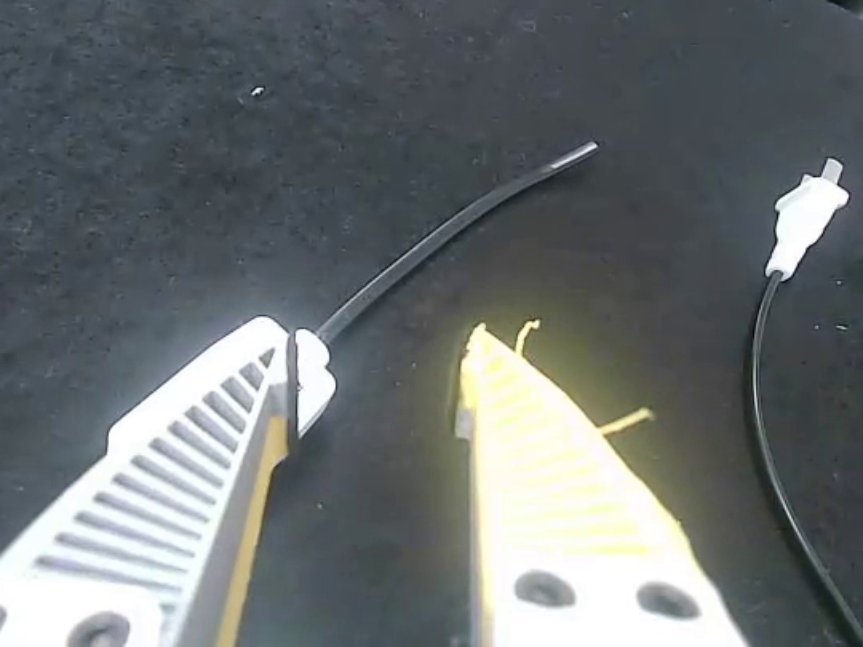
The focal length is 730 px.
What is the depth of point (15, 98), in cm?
19.8
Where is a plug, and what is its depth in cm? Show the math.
Location: (811, 203)
Endpoints: (778, 200), (822, 232)
Size in pixels = sqrt((822 - 778)^2 + (232 - 200)^2) = 54 px
True size ≈ 1.9 cm
Distance from the camera = focal length * true size / size in pixels = 730 * 1.9 / 54 = 25.7 cm
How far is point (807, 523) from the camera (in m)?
0.211
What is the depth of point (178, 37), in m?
0.224
